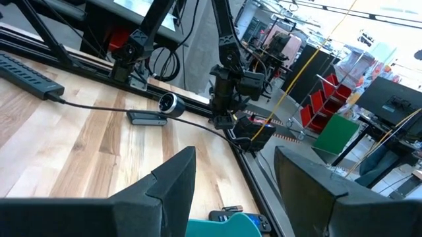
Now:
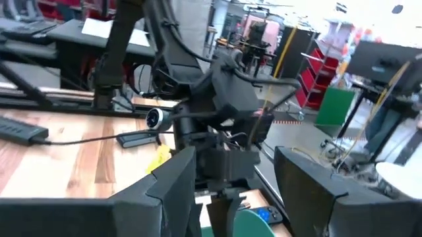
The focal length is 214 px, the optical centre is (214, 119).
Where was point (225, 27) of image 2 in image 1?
[248, 30]
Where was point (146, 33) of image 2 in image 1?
[174, 18]
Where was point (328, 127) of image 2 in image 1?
[325, 153]
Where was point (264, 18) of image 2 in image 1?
[288, 31]
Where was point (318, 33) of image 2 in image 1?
[338, 59]
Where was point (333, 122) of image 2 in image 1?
[331, 150]
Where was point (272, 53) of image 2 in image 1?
[288, 67]
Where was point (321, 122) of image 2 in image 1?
[319, 146]
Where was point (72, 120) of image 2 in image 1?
[87, 84]
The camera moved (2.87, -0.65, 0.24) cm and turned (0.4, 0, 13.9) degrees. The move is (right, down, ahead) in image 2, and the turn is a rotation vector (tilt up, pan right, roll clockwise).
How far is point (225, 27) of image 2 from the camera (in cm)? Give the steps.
Match in image 1: (248, 30)
Lens distortion: small
Without the rotation = (248, 30) rotated by (-0.4, 0, -13.9) degrees = (226, 26)
Shift in x = 226 - 225 = 1 px, too small to triangulate
Depth: about 509.0 cm
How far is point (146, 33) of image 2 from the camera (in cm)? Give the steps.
Match in image 1: (174, 18)
Lens distortion: small
Without the rotation = (174, 18) rotated by (-0.4, 0, -13.9) degrees = (151, 32)
Shift in x = 151 - 146 = 5 px, too small to triangulate
Depth: about 126.9 cm
